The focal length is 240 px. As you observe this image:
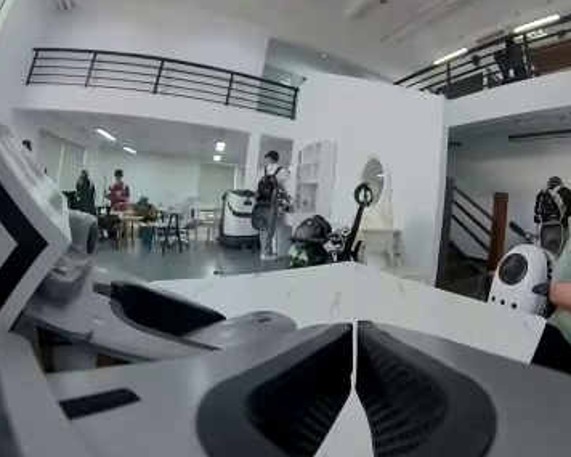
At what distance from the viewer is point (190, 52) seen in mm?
4515

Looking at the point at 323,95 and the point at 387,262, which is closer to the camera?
the point at 387,262

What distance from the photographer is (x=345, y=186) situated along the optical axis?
10.226 ft

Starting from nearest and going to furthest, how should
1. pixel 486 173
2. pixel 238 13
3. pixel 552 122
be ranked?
1. pixel 552 122
2. pixel 486 173
3. pixel 238 13

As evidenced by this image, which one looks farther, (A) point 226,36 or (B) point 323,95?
(A) point 226,36

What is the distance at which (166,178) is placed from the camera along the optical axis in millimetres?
5713

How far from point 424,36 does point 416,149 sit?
18.262 feet

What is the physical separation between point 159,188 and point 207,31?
12.031 feet

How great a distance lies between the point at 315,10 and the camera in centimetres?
458.4

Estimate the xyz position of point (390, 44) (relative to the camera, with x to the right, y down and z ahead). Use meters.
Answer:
(2.599, -5.081, 5.109)

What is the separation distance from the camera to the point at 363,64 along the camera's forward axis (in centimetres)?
511.3

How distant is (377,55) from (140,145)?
6309 millimetres

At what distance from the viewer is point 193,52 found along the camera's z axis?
4.527 m

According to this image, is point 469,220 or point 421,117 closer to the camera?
point 421,117

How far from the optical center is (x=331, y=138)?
3.526 meters

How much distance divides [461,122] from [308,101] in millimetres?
2968

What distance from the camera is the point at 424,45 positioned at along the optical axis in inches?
191.83

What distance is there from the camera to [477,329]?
14.58 inches

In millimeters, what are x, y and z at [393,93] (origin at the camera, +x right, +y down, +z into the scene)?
(1114, -1475, 2210)

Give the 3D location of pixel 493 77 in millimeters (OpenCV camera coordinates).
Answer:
(2967, -2267, 2324)

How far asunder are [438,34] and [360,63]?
234.4 centimetres

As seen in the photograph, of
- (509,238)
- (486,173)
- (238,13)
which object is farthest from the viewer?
(238,13)

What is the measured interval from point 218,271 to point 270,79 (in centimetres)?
472.3
